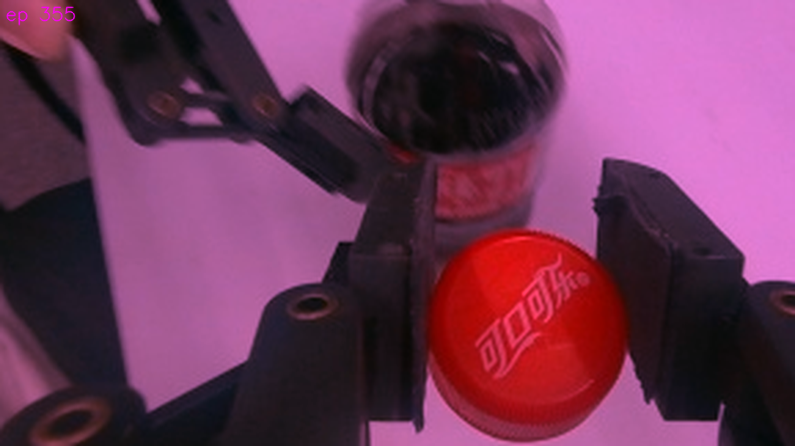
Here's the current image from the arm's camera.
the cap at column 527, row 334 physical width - 1 inch
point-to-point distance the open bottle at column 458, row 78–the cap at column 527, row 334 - 3 inches
